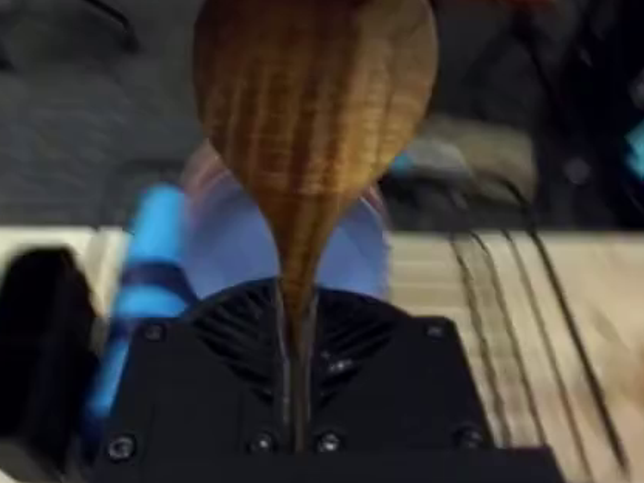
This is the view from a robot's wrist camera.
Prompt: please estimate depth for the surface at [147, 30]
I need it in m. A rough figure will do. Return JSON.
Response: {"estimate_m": 2.53}

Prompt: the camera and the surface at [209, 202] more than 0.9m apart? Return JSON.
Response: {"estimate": false}

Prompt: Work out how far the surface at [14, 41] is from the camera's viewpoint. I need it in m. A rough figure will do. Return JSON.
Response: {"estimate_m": 2.42}

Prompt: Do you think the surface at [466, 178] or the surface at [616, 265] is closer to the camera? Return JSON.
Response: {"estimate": "surface at [616, 265]"}

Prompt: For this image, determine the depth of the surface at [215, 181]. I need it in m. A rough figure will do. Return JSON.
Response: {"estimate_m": 0.46}

